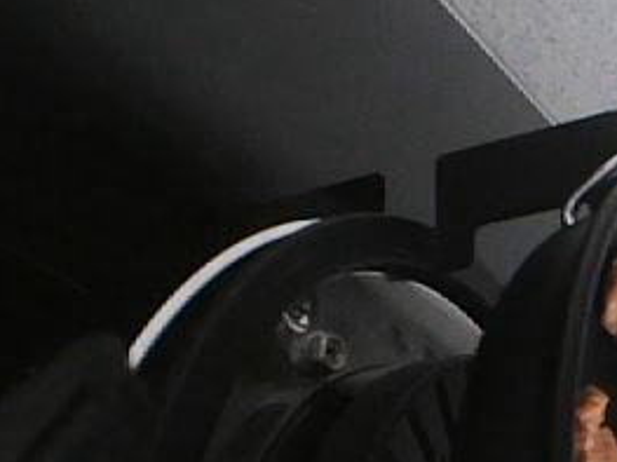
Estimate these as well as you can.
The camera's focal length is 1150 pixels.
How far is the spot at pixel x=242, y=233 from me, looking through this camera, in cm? The spot at pixel x=242, y=233 sits about 25.1 centimetres away.
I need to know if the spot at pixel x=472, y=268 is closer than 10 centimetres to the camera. No.
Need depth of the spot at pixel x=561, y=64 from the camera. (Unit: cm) About 39.2 centimetres.
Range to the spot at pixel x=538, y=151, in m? 0.259 metres.
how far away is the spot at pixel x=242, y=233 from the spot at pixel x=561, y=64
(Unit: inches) About 7.2 inches, straight-line.
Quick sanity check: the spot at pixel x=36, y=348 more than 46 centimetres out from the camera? No.
